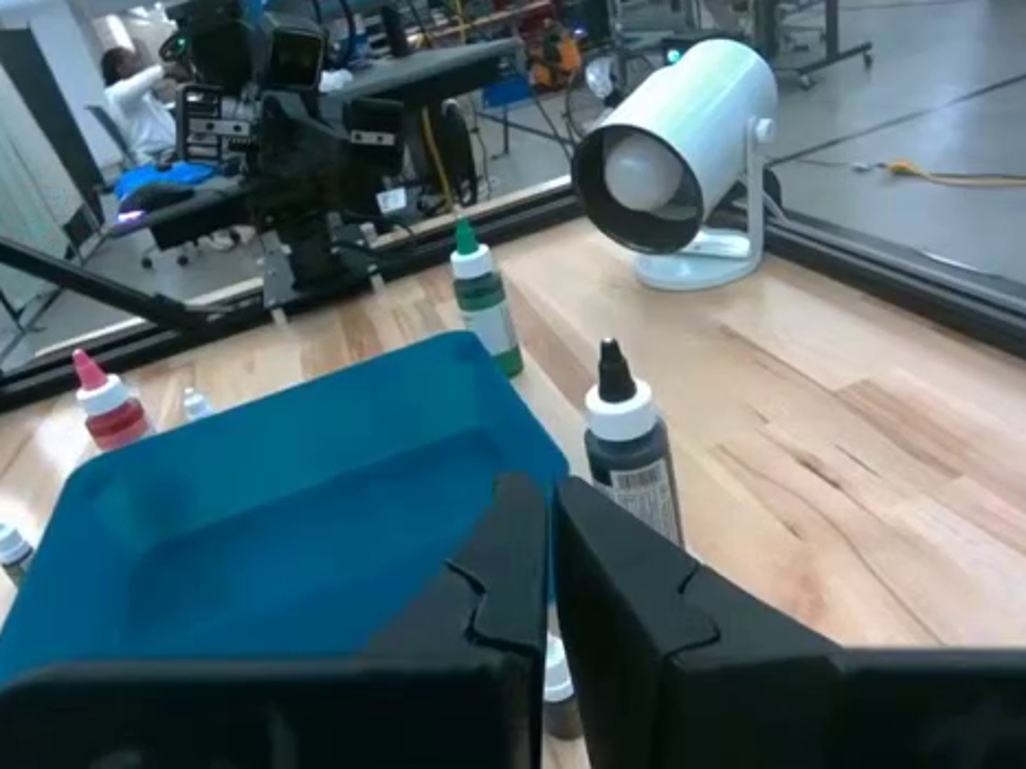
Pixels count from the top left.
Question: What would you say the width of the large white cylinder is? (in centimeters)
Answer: 9.7 centimeters.

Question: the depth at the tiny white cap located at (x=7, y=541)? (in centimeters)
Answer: 42.8 centimeters.

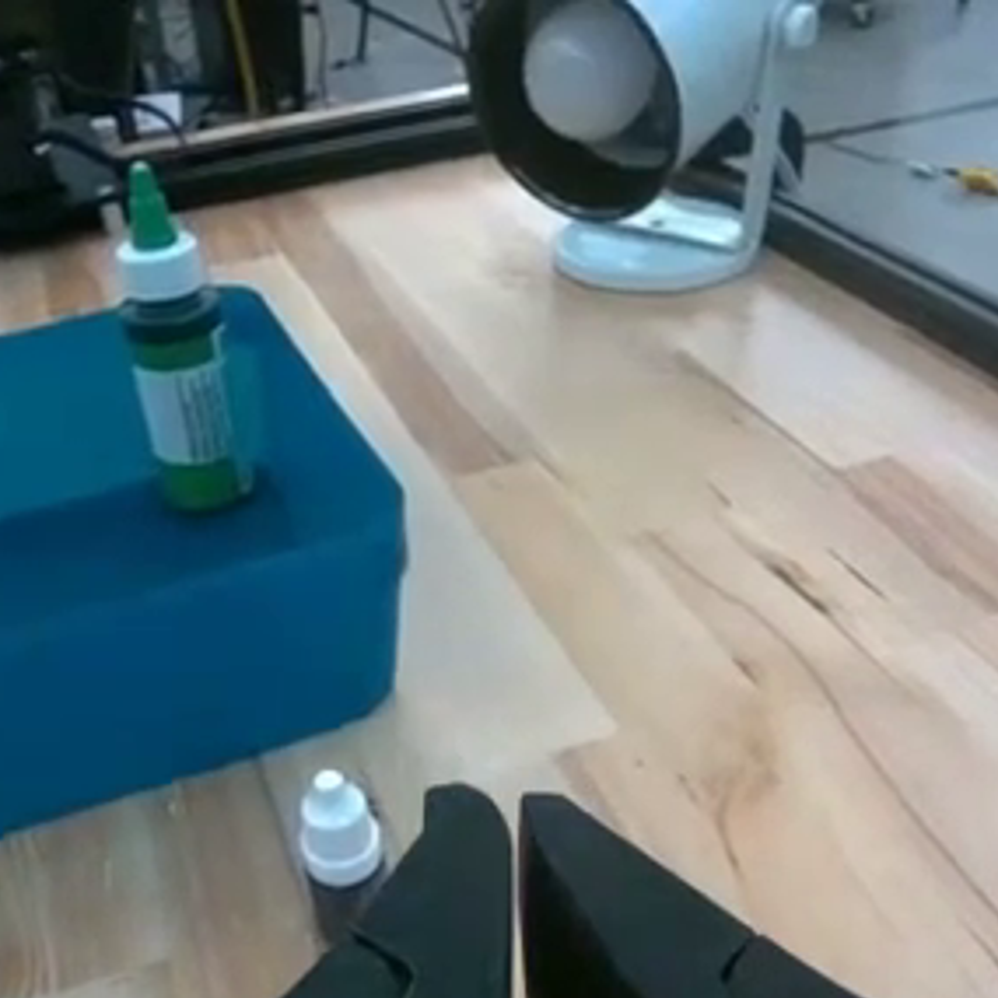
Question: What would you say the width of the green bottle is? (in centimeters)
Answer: 3.2 centimeters.

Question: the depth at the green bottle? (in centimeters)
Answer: 37.7 centimeters.

